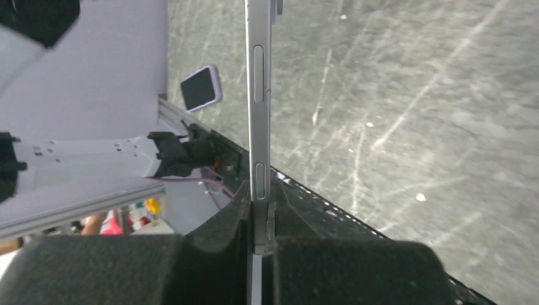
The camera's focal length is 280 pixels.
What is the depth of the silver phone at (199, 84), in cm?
64.0
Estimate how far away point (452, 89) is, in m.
0.282
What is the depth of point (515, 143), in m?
0.254
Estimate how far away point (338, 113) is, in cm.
38.4
